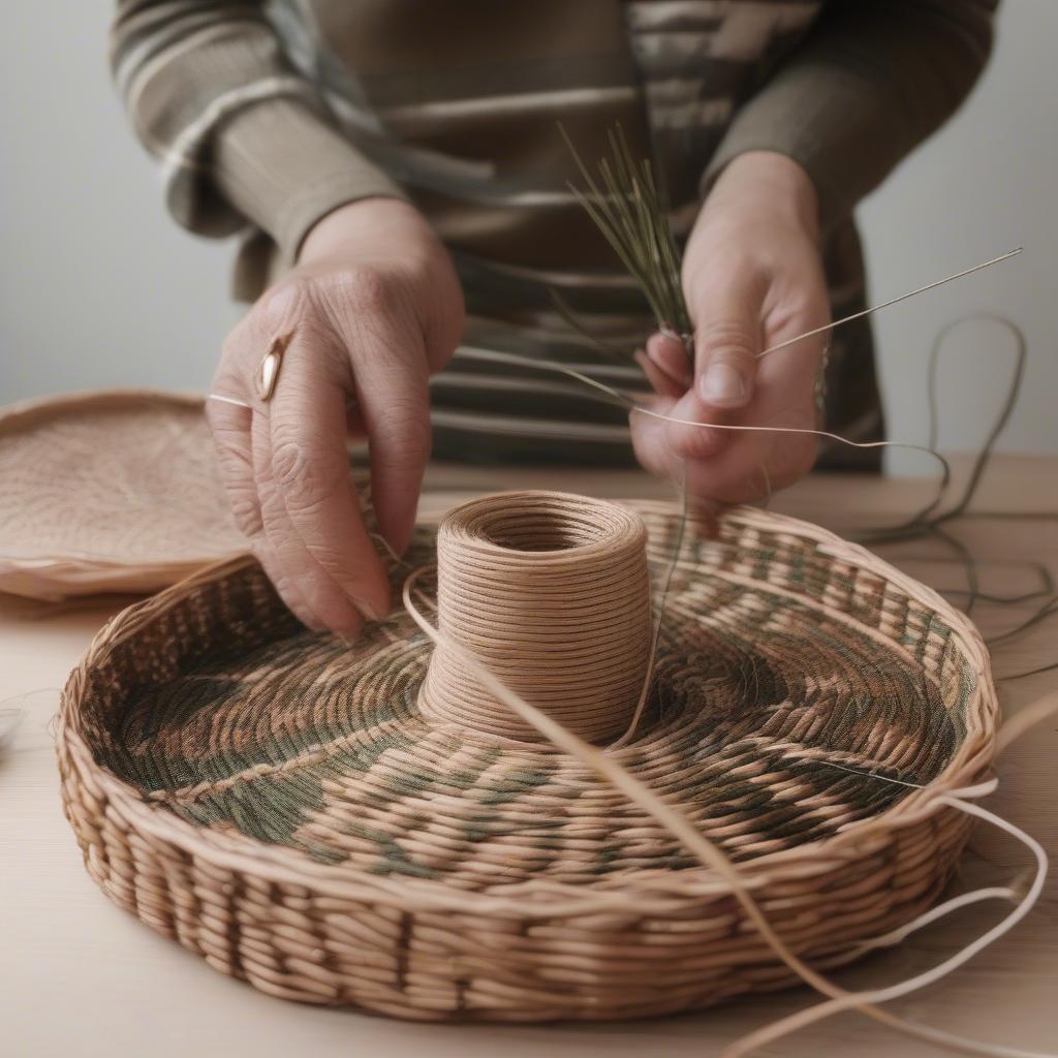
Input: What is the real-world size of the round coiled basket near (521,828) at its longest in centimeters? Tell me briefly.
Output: About 37.0 cm.
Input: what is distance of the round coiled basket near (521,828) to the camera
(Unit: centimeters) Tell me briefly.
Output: 77.9 cm or so.
